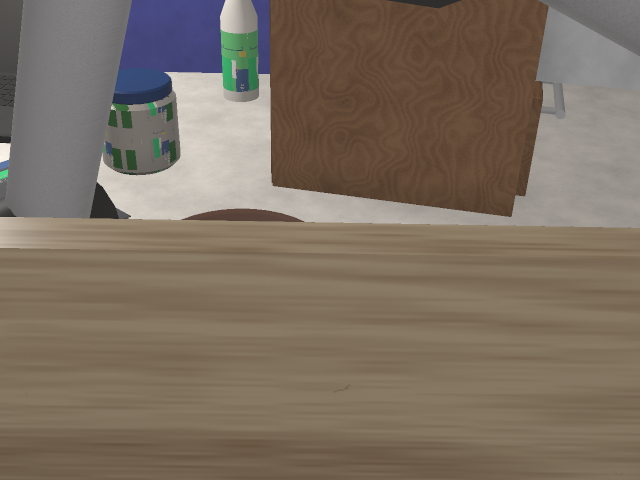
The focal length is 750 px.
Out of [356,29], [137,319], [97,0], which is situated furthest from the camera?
[356,29]

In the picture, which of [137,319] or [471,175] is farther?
[471,175]

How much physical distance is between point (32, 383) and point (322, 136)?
0.561 metres

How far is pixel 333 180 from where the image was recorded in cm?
81.9

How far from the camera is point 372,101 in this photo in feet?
2.505

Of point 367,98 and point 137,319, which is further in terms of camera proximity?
point 367,98

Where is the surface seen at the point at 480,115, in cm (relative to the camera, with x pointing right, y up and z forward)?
(15.9, 12.3, 74.5)

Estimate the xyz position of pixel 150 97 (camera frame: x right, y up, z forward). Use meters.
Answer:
(-0.183, 0.154, 0.814)

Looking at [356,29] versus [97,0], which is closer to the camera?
[97,0]

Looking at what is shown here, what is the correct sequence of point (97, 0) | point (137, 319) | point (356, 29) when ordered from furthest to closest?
point (356, 29) > point (97, 0) > point (137, 319)

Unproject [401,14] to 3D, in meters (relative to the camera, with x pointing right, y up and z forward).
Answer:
(0.077, 0.213, 0.714)

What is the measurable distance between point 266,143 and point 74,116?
0.629m

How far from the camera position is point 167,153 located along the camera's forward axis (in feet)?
2.805

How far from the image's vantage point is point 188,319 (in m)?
0.255

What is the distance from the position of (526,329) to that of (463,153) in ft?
1.740

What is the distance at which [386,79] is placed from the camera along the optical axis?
2.456ft

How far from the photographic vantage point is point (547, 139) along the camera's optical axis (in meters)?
0.971

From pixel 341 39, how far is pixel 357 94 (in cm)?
5.8

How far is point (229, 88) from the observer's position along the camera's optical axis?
1.054 meters

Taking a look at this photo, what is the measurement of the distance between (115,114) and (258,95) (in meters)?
0.303

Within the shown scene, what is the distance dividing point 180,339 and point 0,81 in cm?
94.6

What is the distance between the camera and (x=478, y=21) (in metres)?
0.700

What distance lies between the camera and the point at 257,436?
0.929 feet
